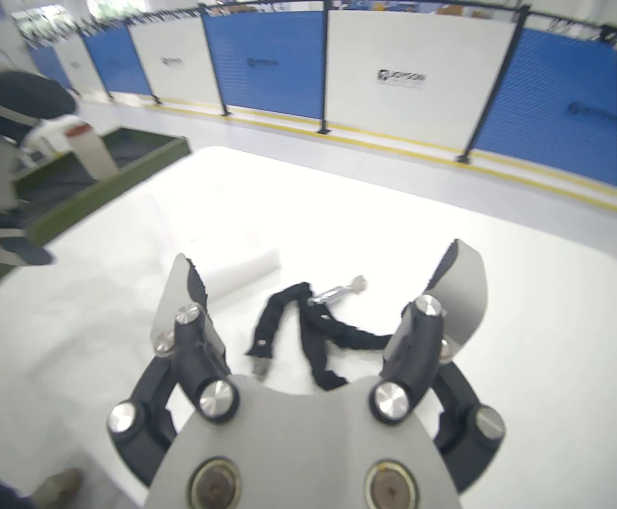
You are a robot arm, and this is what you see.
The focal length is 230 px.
From where the picture was taken, the surface at (432, 28) is about 1.7 metres away.
The range from the camera to the surface at (224, 258) is 0.4 metres.
Seen from the camera, the surface at (182, 66) lies at a depth of 2.9 metres.
Out of the surface at (365, 310) and the surface at (455, 156), closest to the camera is the surface at (365, 310).
From the viewpoint of this photo, the surface at (403, 151) is 2.3 metres away.
The camera sees the surface at (329, 25) at a depth of 2.0 metres.
